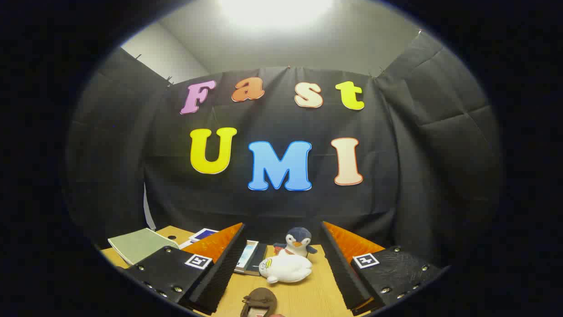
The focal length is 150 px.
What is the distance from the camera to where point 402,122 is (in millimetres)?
706

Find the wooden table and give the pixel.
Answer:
(303, 299)

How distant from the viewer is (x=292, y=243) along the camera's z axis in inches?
18.98

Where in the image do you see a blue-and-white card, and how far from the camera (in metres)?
(203, 234), 0.586 metres

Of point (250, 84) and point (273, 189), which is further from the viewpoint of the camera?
point (250, 84)

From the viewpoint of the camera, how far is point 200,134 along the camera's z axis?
913 mm

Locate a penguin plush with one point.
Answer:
(298, 242)

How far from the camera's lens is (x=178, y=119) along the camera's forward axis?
0.957 meters

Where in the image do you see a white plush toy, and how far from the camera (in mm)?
(285, 268), 363 mm

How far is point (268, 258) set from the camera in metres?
0.435

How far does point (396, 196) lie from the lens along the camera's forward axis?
0.698 meters

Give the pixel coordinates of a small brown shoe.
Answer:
[258,305]

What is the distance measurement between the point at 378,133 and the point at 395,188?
0.416m

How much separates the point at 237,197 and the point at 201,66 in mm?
2534

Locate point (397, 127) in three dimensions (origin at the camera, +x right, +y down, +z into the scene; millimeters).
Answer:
(743, -243, 738)

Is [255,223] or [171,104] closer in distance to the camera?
[255,223]

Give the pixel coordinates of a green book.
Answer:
(139, 244)

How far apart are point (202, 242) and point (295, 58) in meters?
2.290

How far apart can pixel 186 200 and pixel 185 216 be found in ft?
0.445

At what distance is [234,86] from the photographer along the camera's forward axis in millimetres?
976

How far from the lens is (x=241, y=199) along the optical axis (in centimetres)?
82.0

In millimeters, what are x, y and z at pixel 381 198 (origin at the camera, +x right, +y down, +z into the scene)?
(598, 265, 724)

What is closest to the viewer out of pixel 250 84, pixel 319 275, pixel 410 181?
pixel 319 275
